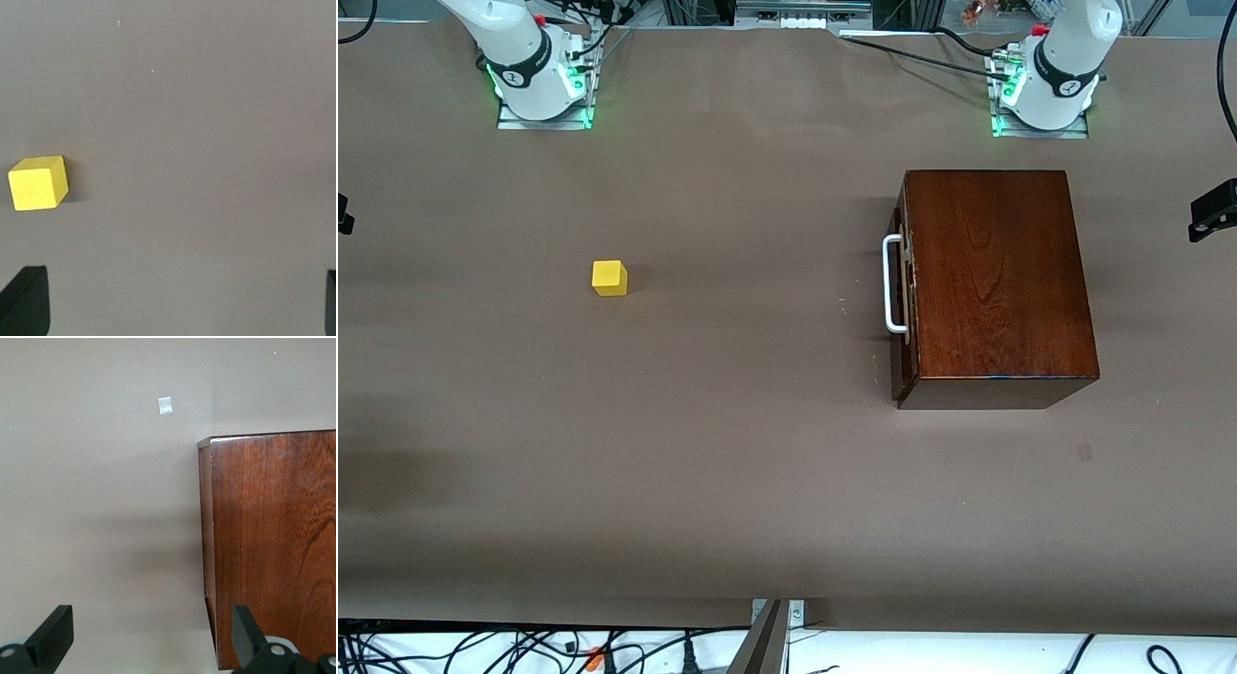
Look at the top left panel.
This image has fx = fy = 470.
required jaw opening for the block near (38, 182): 6.4 cm
